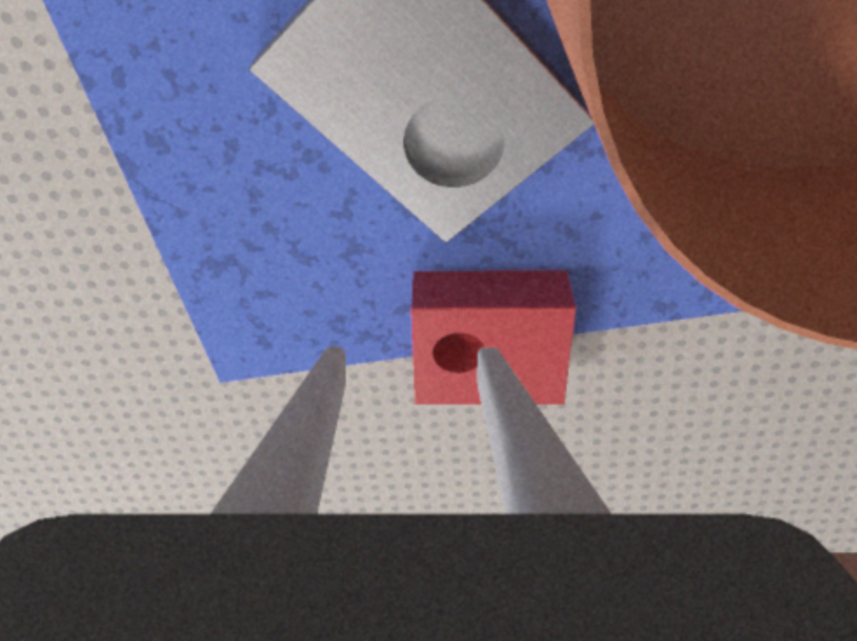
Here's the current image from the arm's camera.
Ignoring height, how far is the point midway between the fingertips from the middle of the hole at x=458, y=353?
104 mm

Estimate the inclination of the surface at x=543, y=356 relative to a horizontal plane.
0 degrees

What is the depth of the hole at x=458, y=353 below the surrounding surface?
16 mm

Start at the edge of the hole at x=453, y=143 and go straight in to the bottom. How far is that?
8 mm

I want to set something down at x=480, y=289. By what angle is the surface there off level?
90 degrees

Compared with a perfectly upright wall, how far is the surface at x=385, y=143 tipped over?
90 degrees

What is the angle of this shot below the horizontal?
51 degrees

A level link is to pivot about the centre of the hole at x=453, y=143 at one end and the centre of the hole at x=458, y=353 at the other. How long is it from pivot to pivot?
89 mm

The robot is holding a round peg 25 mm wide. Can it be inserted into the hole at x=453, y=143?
yes

